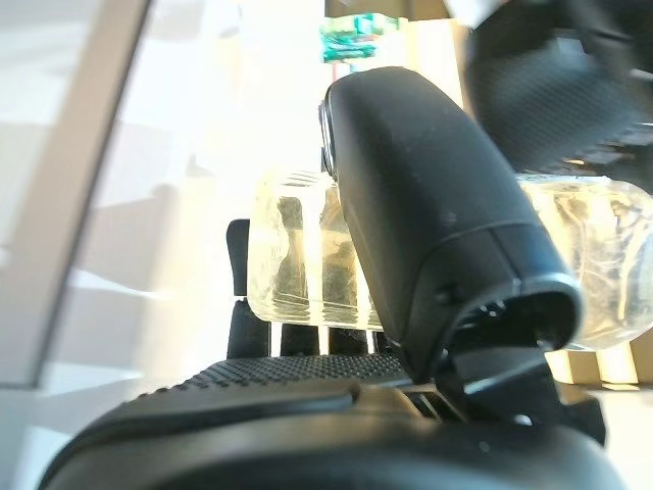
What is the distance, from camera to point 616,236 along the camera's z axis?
0.083 m

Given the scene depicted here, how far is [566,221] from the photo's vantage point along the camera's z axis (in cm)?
8.4

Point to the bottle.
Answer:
[296,254]

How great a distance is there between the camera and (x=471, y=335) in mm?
52

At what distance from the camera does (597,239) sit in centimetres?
8.3
